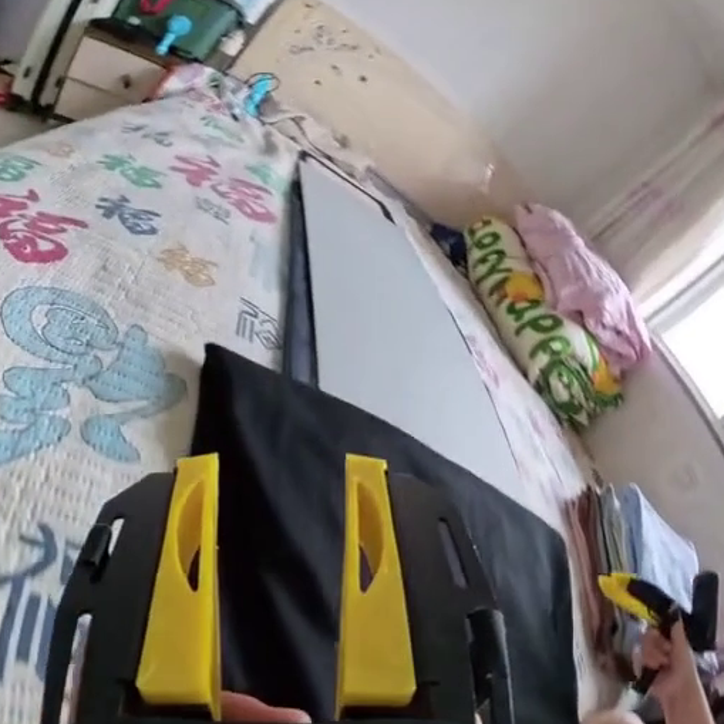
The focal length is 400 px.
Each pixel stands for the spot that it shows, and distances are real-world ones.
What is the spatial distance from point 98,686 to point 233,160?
1.19 m

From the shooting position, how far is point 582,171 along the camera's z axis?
270.1cm

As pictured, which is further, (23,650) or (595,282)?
(595,282)

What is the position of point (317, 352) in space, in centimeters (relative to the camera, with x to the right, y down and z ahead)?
(-6.0, -1.4, 55.4)

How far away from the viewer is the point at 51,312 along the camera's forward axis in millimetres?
311

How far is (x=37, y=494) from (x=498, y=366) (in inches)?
57.87

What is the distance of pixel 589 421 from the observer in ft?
6.92

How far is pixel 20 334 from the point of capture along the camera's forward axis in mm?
267

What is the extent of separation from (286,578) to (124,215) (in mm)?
520

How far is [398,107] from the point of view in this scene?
231.5cm

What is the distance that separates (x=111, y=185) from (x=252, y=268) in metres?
0.27

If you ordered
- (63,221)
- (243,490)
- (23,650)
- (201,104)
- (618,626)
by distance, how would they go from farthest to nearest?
(201,104)
(618,626)
(63,221)
(243,490)
(23,650)

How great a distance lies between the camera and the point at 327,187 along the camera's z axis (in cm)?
141.5

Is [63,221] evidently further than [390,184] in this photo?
No

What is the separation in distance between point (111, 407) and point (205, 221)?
436 mm

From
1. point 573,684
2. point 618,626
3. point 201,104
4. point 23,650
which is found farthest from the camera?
point 201,104

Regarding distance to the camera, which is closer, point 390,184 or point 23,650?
point 23,650

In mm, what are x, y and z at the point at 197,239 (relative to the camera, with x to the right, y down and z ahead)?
(-239, -194, 566)

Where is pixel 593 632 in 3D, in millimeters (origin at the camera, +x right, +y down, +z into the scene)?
(588, 584, 731)

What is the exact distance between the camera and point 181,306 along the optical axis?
0.44 meters

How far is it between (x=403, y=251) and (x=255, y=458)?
4.149ft

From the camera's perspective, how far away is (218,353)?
38.5cm

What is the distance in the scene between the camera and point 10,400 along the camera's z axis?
0.23 m
